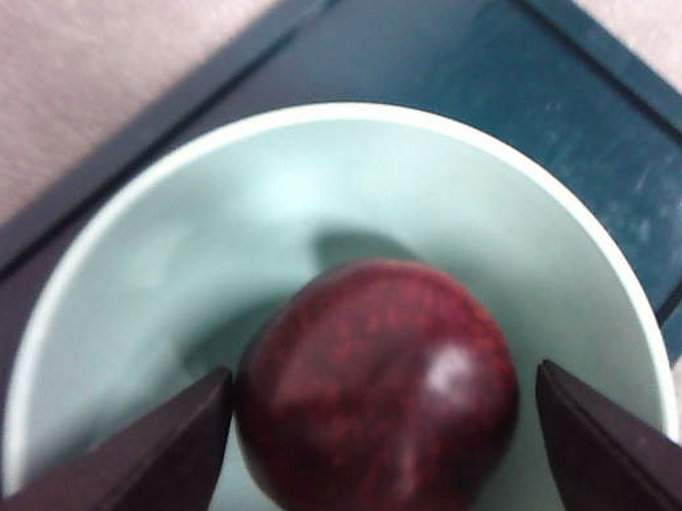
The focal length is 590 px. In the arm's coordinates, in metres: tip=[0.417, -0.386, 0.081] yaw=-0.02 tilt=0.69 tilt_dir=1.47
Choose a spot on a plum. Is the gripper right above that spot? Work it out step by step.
Plum: at (378, 402)
Where the gripper would land: (392, 380)
Offset right in the picture ~ -0.004 m
Offset up in the picture ~ -0.006 m
Picture right, in the arm's axes = (cos(yaw), sin(yaw)) = (cos(-0.02), sin(-0.02)) = (1.000, -0.020)
Picture up, in the arm's axes = (-sin(yaw), cos(yaw)) = (0.020, 1.000)
Move = offset right * picture right + offset up * picture up = -0.004 * (1.000, -0.020) + (-0.006) * (0.020, 1.000) = (-0.004, -0.006) m
New position = tip + move = (0.417, -0.386) + (-0.004, -0.006) = (0.413, -0.392) m
Length of the move = sqrt((-0.004)**2 + (-0.006)**2) = 0.007 m
Lined up (within 0.02 m)? 0.007 < 0.02, so yes
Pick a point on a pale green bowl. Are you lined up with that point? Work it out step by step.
Pale green bowl: at (168, 263)
Where the gripper would land: (392, 380)
Offset right in the picture ~ -0.050 m
Offset up in the picture ~ 0.026 m
Picture right, in the arm's axes = (cos(yaw), sin(yaw)) = (cos(-0.02), sin(-0.02)) = (1.000, -0.020)
Picture up, in the arm's axes = (-sin(yaw), cos(yaw)) = (0.020, 1.000)
Move = offset right * picture right + offset up * picture up = -0.050 * (1.000, -0.020) + 0.026 * (0.020, 1.000) = (-0.049, 0.027) m
New position = tip + move = (0.417, -0.386) + (-0.049, 0.027) = (0.368, -0.359) m
Length of the move = sqrt((-0.049)**2 + 0.027**2) = 0.056 m
Lined up (within 0.02 m)? 0.056 >= 0.02, so no
